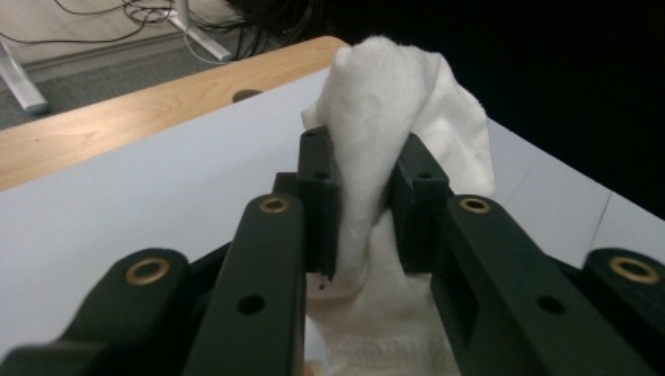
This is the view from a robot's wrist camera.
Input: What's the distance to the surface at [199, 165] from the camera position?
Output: 32.2 cm
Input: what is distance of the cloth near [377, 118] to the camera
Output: 9.7 cm
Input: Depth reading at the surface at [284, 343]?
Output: 4.7 cm
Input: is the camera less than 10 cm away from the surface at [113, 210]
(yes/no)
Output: no
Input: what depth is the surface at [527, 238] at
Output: 6.8 cm
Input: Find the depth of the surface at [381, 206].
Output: 10.0 cm
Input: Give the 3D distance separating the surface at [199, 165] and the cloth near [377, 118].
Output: 26.3 cm
